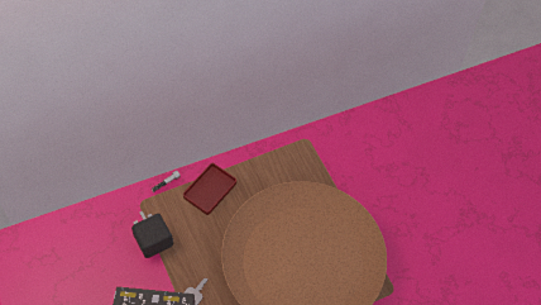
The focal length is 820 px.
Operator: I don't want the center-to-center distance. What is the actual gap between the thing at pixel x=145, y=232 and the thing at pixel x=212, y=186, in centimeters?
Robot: 5.0 centimeters.
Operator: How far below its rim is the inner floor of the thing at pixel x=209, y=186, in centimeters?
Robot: 0.8 centimeters.
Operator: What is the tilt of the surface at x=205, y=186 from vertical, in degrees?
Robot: 89°.
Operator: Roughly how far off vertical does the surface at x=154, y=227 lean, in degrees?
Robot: 89°.
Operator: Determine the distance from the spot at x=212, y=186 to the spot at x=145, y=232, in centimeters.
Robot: 13.1 centimeters.
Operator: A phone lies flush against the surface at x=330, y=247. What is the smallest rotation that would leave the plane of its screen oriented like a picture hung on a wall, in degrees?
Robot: 90°.
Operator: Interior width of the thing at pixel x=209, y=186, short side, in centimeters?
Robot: 4.6 centimeters.
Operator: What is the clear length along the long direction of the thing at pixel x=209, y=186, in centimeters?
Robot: 6.7 centimeters.
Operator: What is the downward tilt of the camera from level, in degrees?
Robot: 59°.
